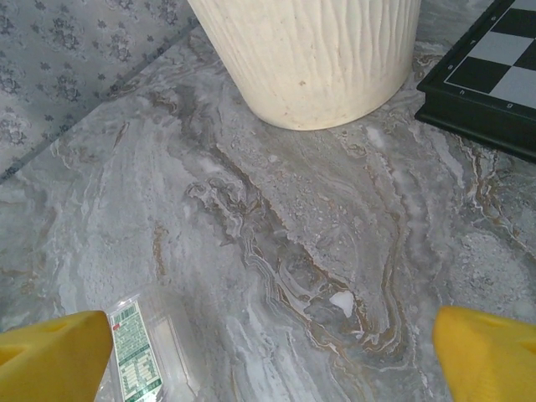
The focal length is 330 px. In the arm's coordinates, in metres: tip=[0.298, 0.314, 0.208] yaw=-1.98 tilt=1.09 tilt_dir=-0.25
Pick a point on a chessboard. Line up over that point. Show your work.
Chessboard: at (479, 90)
Going straight down, the gripper lands at: (346, 390)
Offset right in the image ≈ 0.157 m
Offset up in the image ≈ 0.224 m
Image right, in the arm's axes = (cos(yaw), sin(yaw)) = (cos(-1.98), sin(-1.98)) = (-0.398, -0.917)
Image up, in the arm's axes = (-sin(yaw), cos(yaw)) = (0.917, -0.398)
Move = offset right × image right + offset up × image up = 0.157 × (-0.398, -0.917) + 0.224 × (0.917, -0.398) = (0.143, -0.233) m
Target = tip + move = (0.298, 0.314) + (0.143, -0.233) = (0.441, 0.081) m
Distance to move = √(0.143² + (-0.233)²) = 0.273 m
Lined up before the move (within 0.02 m)? 0.273 ≥ 0.02, so no
